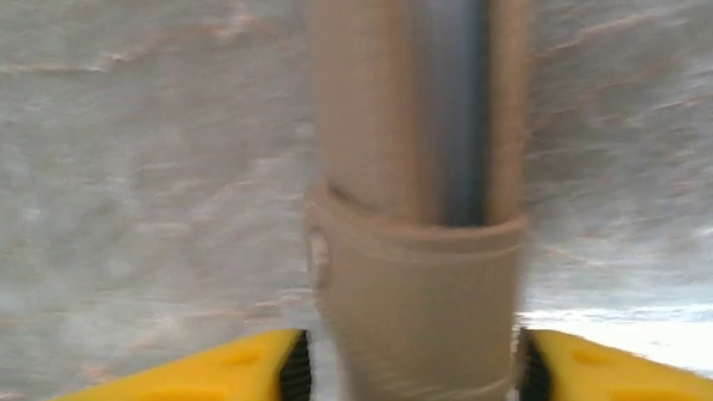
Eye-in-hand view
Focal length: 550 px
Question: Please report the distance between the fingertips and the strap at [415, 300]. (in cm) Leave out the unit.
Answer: 1.4

